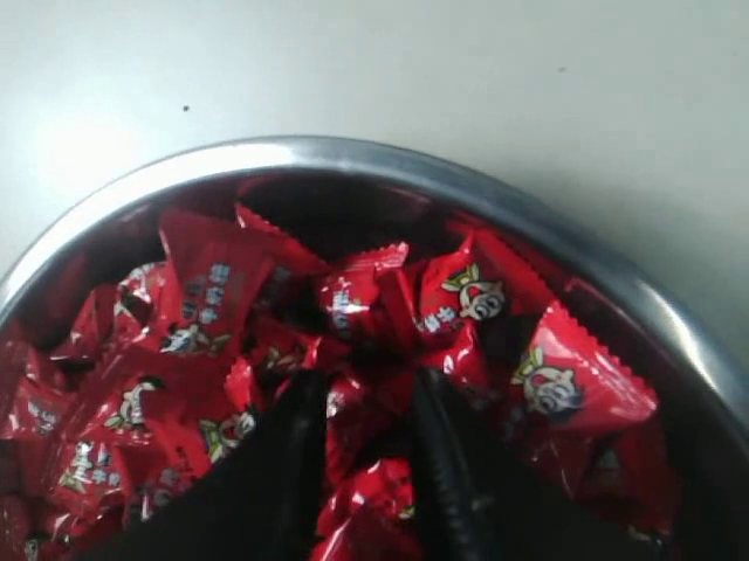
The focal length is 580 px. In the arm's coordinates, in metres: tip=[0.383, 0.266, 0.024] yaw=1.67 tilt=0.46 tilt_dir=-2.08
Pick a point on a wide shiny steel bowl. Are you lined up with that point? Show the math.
Wide shiny steel bowl: pixel (346, 195)
Spot straight below the gripper: (403, 377)
Error right in the picture ≈ -0.014 m
Error up in the picture ≈ 0.044 m
Picture right, in the arm's axes = (cos(yaw), sin(yaw)) = (cos(1.67), sin(1.67)) = (-0.099, 0.995)
Picture up, in the arm's axes = (-sin(yaw), cos(yaw)) = (-0.995, -0.099)
Move = error right × picture right + error up × picture up = -0.014 × (-0.099, 0.995) + 0.044 × (-0.995, -0.099) = (-0.042, -0.018) m
Goal = tip + move = (0.383, 0.266) + (-0.042, -0.018) = (0.341, 0.248) m
Distance to move = √((-0.042)² + (-0.018)²) = 0.046 m
Lined up (within 0.02 m)? 0.046 ≥ 0.02, so no
